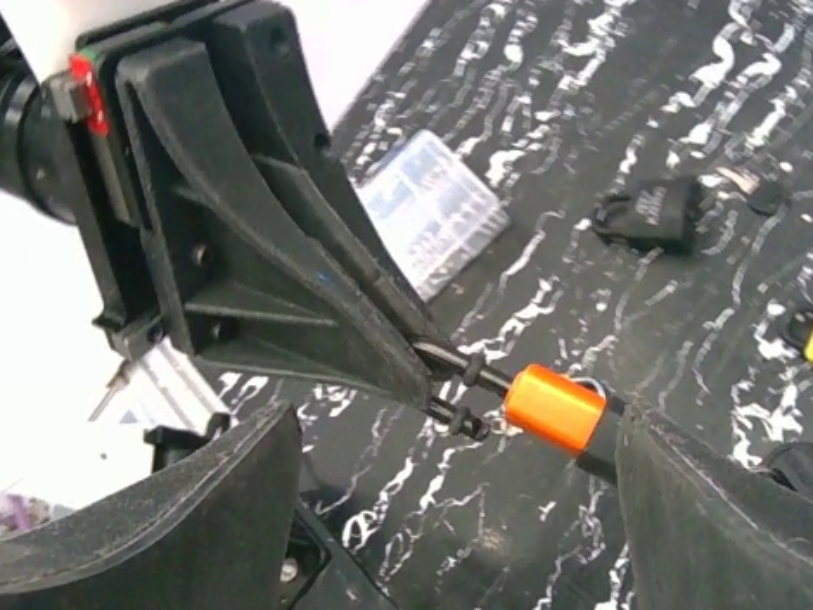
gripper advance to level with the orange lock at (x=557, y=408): 3 cm
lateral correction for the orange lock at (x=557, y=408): 3 cm to the right
